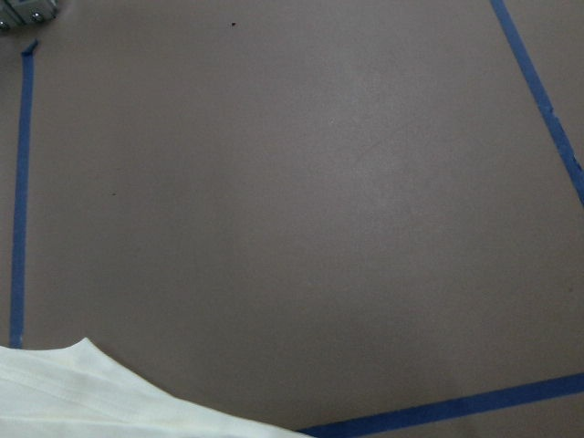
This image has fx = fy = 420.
### The point at x=15, y=128 and the point at x=228, y=111: distance? I need it in millimetres. Return JSON.
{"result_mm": 181}

### What's the z-distance of the point at x=15, y=128 from the camera? I need it in millimetres. Return JSON.
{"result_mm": 350}

### For my depth test, please say which of the point at x=430, y=353 and the point at x=529, y=59 is the farther object. Return JSON.
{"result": "point at x=529, y=59"}

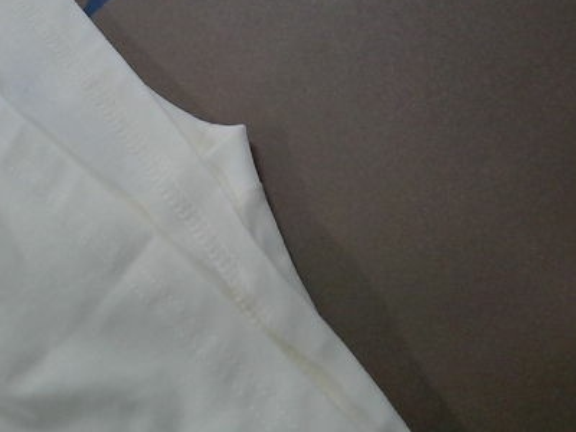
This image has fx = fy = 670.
### The point at x=254, y=389 and the point at x=483, y=294: distance? I need it in millimetres. Return JSON.
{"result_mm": 76}

### What's the z-distance of the point at x=254, y=389 from the camera? I need it in millimetres. Return JSON.
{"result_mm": 209}

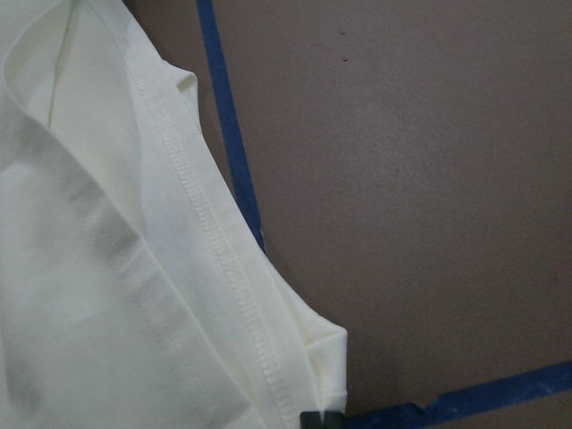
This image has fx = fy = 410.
### The point at x=118, y=307 and the point at x=242, y=339: distance? I need it in millimetres. Return JSON.
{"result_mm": 61}

### What's the z-distance of the point at x=242, y=339 from the camera? I need it in millimetres. Return JSON.
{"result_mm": 178}

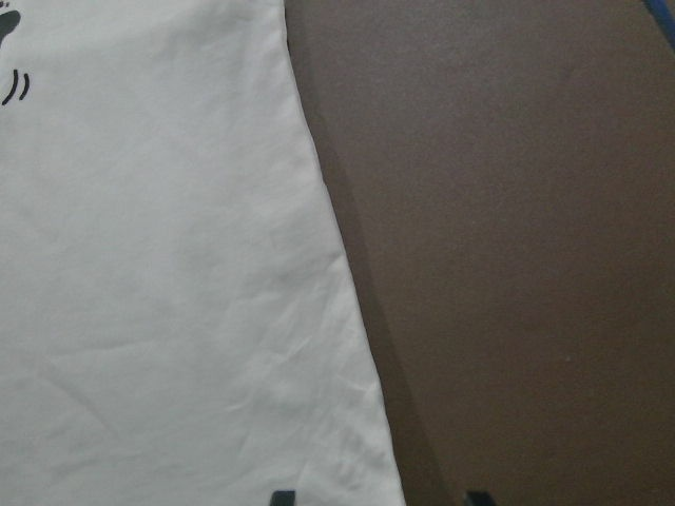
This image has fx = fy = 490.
### The point at x=246, y=47 and the point at x=615, y=405: distance? I need it in millimetres. Return JSON.
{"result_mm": 233}

### What's the z-distance of the point at x=231, y=332 from the camera? I need it in millimetres. Return JSON.
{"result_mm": 219}

